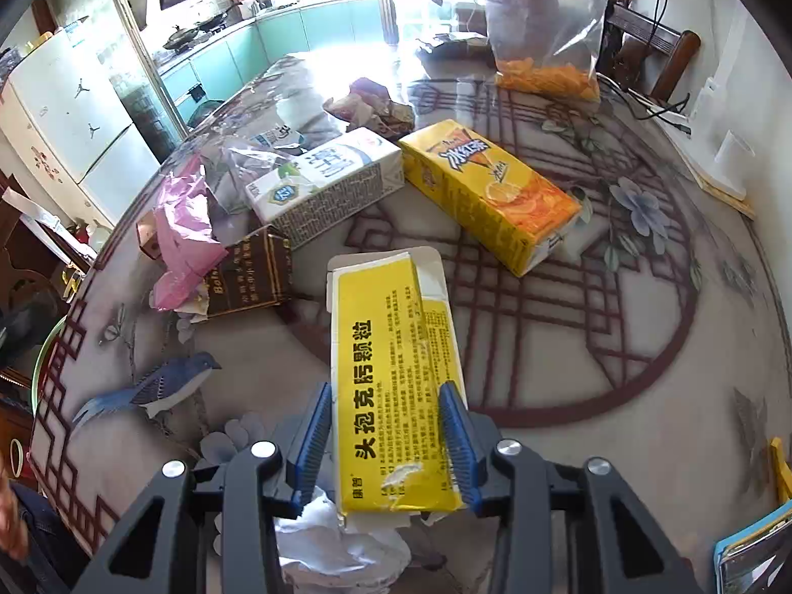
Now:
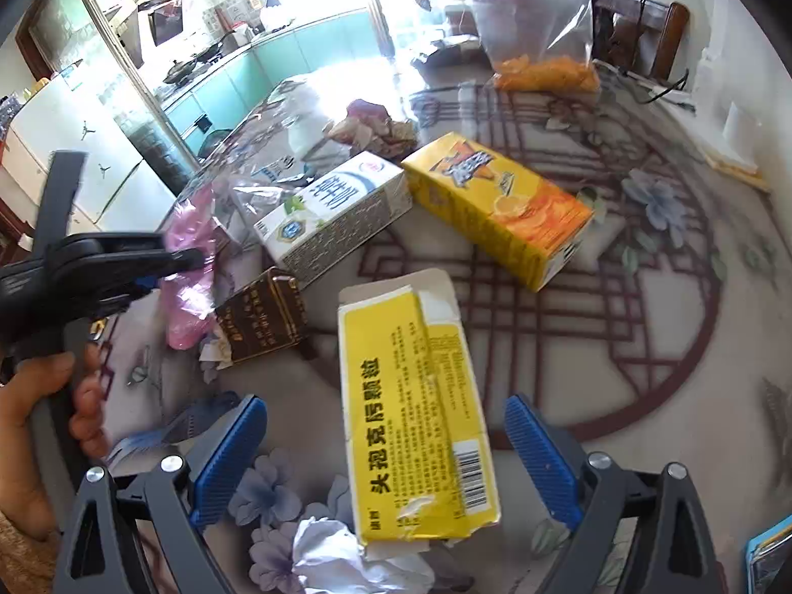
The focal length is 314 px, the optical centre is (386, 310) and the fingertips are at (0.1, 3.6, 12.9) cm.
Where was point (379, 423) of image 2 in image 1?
[367, 386]
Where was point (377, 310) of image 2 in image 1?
[373, 273]
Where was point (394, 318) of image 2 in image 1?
[390, 282]
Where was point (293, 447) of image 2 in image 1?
[266, 412]
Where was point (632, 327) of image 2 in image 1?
[609, 321]
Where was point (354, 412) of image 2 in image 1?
[343, 373]
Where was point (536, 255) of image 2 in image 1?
[523, 240]
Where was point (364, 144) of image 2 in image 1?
[363, 121]
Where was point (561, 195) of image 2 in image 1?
[552, 188]
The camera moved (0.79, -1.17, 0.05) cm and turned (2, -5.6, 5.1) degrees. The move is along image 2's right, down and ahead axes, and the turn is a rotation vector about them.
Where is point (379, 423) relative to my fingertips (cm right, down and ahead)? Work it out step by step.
Same point in image 1: (367, 386)
Lens distortion: too large to triangulate
Depth ≈ 11.6 cm
Right of the camera ≈ -0.3 cm
Down from the camera ≈ 4.4 cm
Offset = (right, down, depth) − fingertips = (-0.3, 4.4, 11.6) − (0.1, 3.6, 12.9) = (-0.4, 0.8, -1.3) cm
Between the fingers? yes
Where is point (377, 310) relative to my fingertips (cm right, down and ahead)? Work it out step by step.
Same point in image 1: (373, 273)
Lens distortion: small
With the camera's turn undone = (373, 273) rotated by (-2, 5.6, -5.1) degrees = (401, 284)
Shift in y = 284 − 310 = -26 px
Pixels from centre = 284 − 310 = -26 px
Depth = (focal length × move down − pixels from centre × move ahead) ÷ shift = (314 × (-1.17) − (-26) × 0.05) ÷ (-26) = (-367.38 − (-1.3)) ÷ (-26) = -366.08 ÷ (-26) = 14.1 cm
Right of the camera = (x − centre x) × depth ÷ focal length = (377 − 386) × 14.1 ÷ 314 = -0.4 cm
Down from the camera = (y − centre y) × depth ÷ focal length = (310 − 310) × 14.1 ÷ 314 = 0.0 cm
Offset = (right, down, depth) − fingertips = (-0.4, 0.0, 14.1) − (0.1, 3.6, 12.9) = (-0.5, -3.6, 1.2) cm
Between the fingers? no
